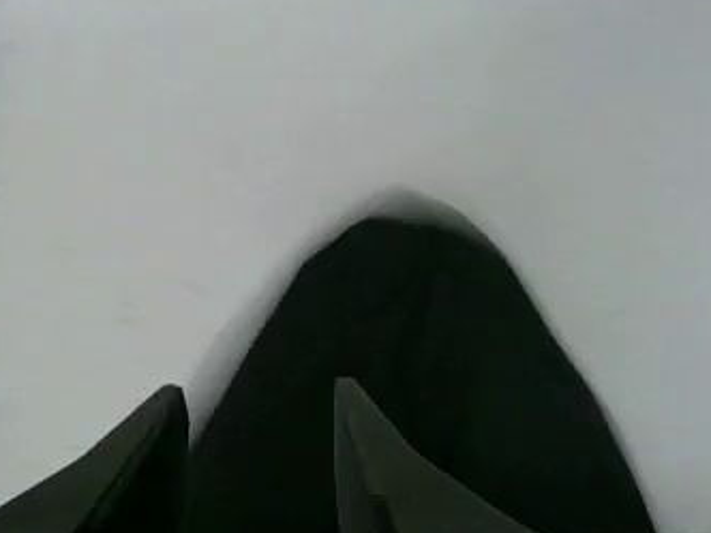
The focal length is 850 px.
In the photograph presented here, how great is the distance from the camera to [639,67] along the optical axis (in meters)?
0.274

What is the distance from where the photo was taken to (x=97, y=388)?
38.7 cm

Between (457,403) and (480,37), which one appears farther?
(480,37)

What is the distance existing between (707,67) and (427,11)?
0.106 m

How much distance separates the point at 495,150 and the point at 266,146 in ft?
0.343

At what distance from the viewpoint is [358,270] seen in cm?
30.8

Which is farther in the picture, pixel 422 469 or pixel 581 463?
pixel 581 463

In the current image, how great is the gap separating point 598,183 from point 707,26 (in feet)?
0.183

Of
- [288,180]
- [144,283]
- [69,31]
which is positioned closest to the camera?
[288,180]

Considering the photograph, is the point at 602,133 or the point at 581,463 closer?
the point at 581,463

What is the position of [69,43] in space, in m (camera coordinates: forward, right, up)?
(0.451, -0.156, 0.122)

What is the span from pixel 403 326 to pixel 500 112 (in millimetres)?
82

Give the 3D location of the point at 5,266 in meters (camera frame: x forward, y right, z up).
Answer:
(0.448, -0.192, 0.000)

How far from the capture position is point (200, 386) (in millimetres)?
351

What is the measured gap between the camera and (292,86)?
0.354 m

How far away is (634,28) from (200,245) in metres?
0.192

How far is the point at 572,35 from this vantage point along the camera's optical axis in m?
0.289

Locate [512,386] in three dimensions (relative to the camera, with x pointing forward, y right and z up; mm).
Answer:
(266, 49, -37)

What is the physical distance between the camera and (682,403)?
0.814 feet

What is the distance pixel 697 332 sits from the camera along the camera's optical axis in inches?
9.83

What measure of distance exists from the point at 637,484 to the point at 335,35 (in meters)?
0.206

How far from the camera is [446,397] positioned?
273 mm

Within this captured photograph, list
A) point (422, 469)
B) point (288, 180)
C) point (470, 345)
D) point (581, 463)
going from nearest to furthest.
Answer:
point (422, 469), point (581, 463), point (470, 345), point (288, 180)
